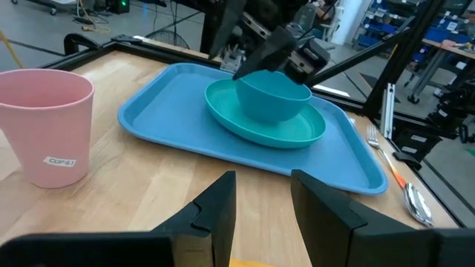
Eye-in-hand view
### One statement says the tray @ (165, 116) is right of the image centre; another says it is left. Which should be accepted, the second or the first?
the second

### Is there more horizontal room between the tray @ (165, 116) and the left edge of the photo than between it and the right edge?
no

